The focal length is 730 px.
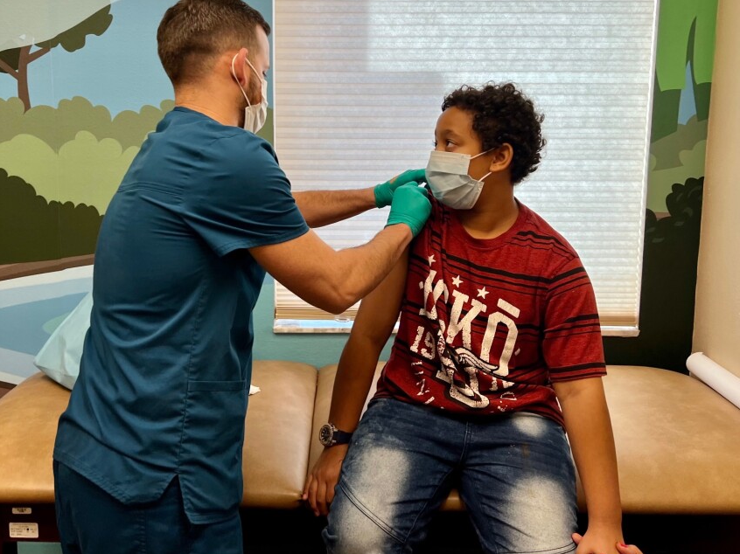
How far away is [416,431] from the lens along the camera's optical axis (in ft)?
5.49

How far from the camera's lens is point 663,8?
8.18 feet

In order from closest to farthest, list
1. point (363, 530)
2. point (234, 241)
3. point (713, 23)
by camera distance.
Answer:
1. point (234, 241)
2. point (363, 530)
3. point (713, 23)

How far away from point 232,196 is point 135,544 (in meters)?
0.65

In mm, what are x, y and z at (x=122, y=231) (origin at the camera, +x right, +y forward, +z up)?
(-444, 1304, 81)

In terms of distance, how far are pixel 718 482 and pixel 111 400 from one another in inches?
55.4

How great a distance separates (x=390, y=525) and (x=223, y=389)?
0.48 m

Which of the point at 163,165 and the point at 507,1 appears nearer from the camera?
the point at 163,165

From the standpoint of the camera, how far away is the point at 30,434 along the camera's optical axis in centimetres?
188

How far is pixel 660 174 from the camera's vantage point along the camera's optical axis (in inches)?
101

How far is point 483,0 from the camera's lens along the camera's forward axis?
2494mm

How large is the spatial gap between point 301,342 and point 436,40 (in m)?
1.17

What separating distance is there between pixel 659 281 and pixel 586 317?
1170mm

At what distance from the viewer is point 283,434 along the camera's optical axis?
1.95 m

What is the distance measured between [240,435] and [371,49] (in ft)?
5.04

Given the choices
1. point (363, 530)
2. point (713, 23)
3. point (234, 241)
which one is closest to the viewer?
point (234, 241)

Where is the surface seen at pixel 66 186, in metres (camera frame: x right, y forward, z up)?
(-1.05, 2.52, 0.31)

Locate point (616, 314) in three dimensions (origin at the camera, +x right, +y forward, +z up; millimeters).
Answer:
(907, 2685, -137)

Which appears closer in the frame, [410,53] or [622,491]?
[622,491]

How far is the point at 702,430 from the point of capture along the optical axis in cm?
200

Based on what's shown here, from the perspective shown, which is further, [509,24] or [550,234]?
[509,24]

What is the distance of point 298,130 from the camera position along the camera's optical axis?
253cm

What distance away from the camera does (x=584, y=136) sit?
8.42 ft
